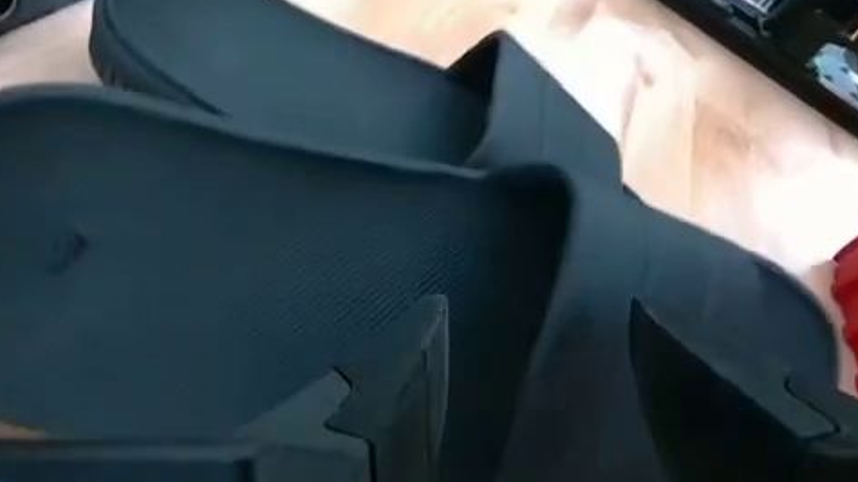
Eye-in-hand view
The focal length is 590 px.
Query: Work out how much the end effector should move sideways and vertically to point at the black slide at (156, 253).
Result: 3.3 inches to the left, 0.1 inches up
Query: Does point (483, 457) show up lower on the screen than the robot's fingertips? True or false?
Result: true
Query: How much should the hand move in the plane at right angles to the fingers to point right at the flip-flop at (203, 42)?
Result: 4.3 inches to the left, 1.6 inches up
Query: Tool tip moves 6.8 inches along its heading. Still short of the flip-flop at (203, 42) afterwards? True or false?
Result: false
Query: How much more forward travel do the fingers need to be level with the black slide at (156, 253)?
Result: about 0.9 inches
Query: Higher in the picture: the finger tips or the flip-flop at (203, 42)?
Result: the flip-flop at (203, 42)
